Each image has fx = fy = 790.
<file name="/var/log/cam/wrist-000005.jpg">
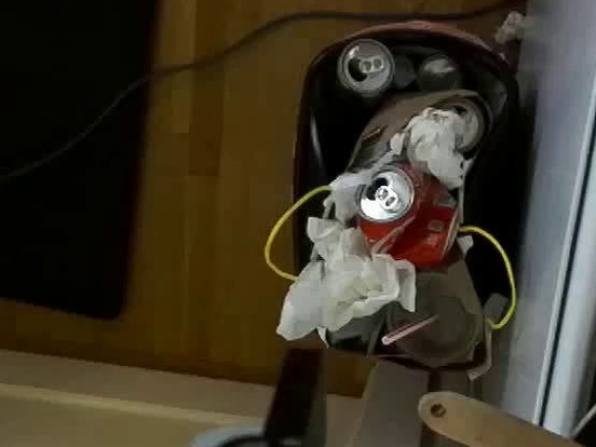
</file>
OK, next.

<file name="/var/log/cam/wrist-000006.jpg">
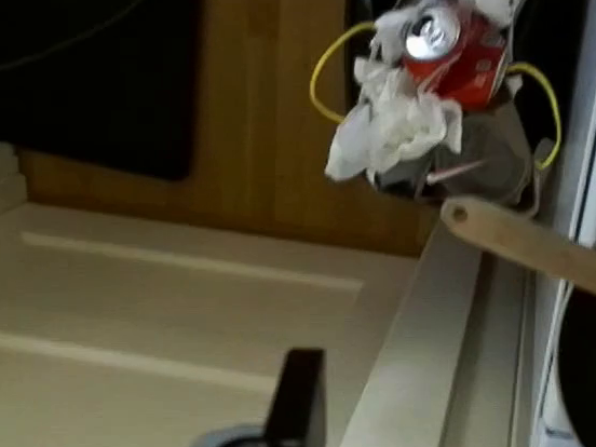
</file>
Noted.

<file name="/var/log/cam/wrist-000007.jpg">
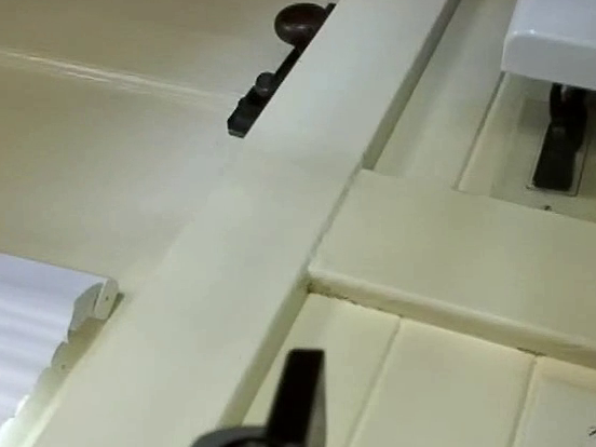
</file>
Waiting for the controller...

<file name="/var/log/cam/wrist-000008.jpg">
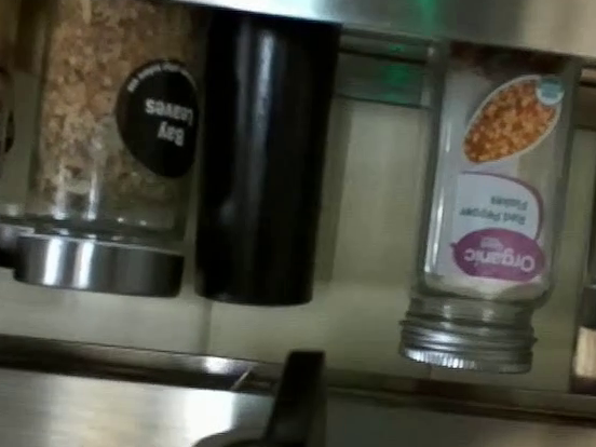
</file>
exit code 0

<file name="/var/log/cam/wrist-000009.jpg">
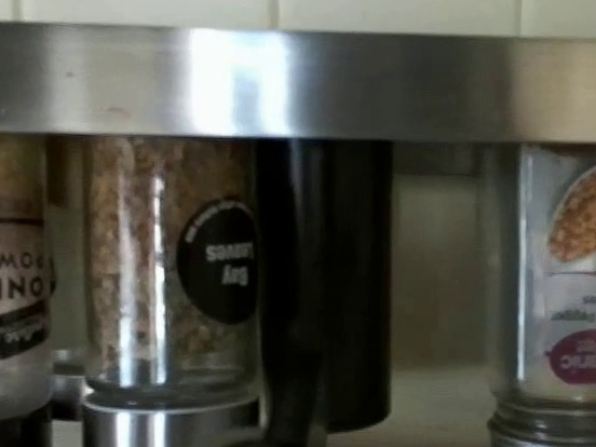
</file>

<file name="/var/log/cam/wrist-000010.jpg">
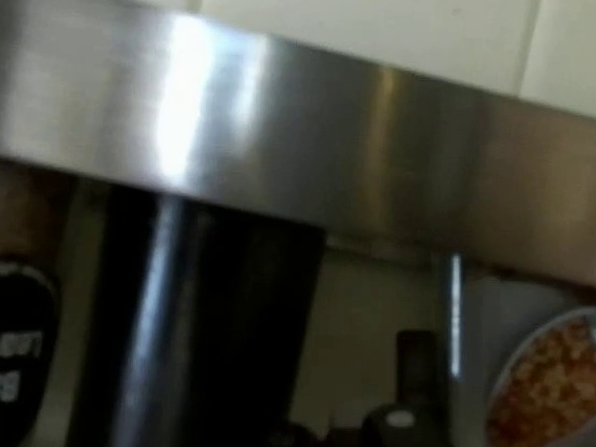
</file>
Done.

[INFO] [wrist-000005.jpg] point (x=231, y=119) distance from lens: 5.0 feet
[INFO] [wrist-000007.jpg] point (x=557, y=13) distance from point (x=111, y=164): 1.5 feet
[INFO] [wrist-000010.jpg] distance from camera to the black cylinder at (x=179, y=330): 0.4 feet
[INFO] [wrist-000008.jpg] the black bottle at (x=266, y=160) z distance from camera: 0.8 feet
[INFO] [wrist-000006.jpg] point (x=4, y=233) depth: 5.6 feet
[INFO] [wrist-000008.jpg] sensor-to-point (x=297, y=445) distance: 0.4 feet
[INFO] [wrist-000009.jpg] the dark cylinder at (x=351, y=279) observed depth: 0.7 feet
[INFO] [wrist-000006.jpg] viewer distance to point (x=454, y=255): 4.0 feet
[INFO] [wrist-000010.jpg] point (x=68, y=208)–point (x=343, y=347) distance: 0.3 feet
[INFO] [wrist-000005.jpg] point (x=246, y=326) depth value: 5.3 feet
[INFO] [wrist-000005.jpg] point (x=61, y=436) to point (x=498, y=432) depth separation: 3.3 feet
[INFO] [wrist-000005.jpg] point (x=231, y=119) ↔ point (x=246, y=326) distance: 1.4 feet
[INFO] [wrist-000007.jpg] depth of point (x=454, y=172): 1.8 feet
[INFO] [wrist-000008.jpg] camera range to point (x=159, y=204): 0.7 feet
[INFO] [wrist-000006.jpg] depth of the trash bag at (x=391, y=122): 2.5 feet
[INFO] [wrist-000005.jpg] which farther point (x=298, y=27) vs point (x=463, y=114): Point (x=298, y=27)
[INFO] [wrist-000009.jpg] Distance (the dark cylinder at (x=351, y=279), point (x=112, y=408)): 0.2 feet
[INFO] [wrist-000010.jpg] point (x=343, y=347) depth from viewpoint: 0.7 feet
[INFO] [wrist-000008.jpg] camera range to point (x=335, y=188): 1.0 feet
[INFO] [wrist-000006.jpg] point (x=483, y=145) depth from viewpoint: 2.5 feet
